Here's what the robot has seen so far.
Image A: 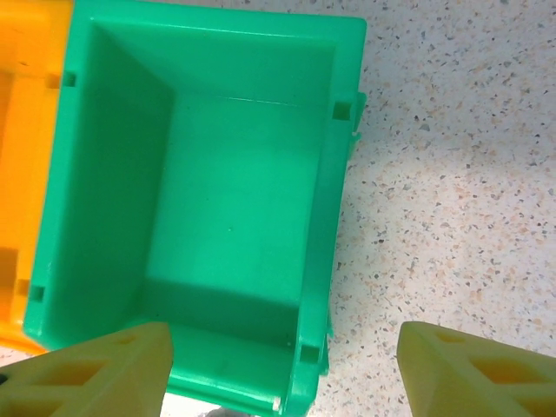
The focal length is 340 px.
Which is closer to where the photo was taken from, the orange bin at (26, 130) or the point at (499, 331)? The point at (499, 331)
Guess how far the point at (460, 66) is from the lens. 19.0 cm
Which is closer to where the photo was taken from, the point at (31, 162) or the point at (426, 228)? The point at (426, 228)
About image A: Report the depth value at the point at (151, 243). 20.9 cm
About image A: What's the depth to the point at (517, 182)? 18.5 cm
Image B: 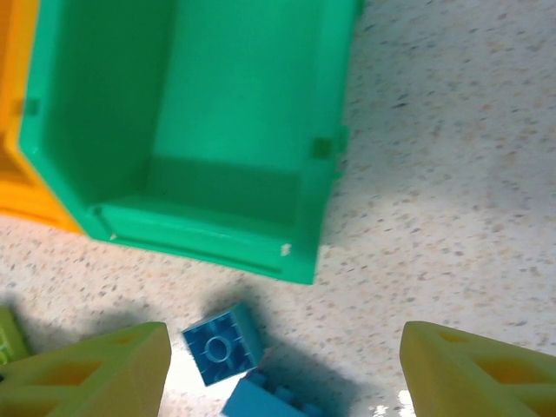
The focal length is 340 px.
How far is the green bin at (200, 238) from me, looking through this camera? 15.8 cm
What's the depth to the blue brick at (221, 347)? 18.1 cm
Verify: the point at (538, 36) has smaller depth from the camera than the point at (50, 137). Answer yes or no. No
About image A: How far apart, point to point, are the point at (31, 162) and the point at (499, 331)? 30.7 cm
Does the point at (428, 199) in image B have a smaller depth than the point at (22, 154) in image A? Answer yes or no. Yes
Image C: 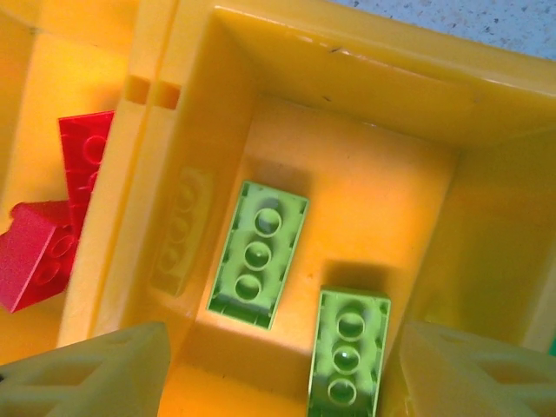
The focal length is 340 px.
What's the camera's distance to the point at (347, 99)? 13.0 cm
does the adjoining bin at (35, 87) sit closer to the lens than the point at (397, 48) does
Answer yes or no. No
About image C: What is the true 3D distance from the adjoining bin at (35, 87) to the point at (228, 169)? 11.7 cm
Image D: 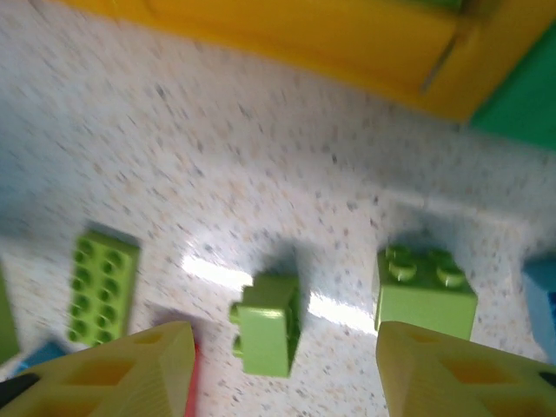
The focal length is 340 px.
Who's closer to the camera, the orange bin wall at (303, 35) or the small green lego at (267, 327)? The orange bin wall
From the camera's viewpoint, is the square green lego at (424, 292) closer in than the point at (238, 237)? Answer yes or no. Yes
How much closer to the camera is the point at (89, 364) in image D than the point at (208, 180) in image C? 6.1 cm
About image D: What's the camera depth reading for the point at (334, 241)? 15.0 cm
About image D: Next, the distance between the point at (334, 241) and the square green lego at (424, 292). 4.6 cm
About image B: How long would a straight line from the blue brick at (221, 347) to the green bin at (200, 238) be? 6.5 cm
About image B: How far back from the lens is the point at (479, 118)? 17.2 cm
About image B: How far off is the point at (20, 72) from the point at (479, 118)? 20.8 cm
